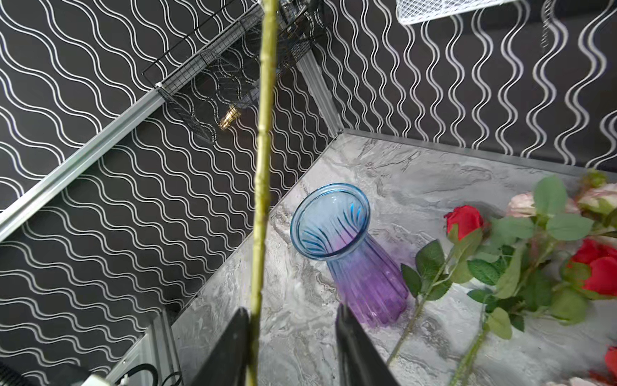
- How far from the camera would you say the blue-purple vase at (366, 276) is, in mm? No need to be exact.
- 315 millimetres.
- How far is it from the blue-purple vase at (366, 276) over to the surface at (145, 147), in mm? No need to be exact.
- 507 millimetres.
- The surface at (475, 324): less than 200 millimetres from camera? Reply YES or NO.
- NO.
- Quick one: depth of the surface at (119, 203), in mm? No need to be exact.
- 496 millimetres.
- Camera distance of the surface at (49, 56), in mm? No need to be exact.
- 366 millimetres.
- Next, the distance between the surface at (21, 236) and the surface at (554, 205). Give it in mm. No need to be exact.
- 860 millimetres.
- Judging by depth only, is the surface at (554, 205) nearer to the viewer than the surface at (219, 12)? Reply YES or NO.
- YES.
- I want to know how far the surface at (145, 147) is from the camera. Give it in mm. No need to be exact.
- 496 millimetres.
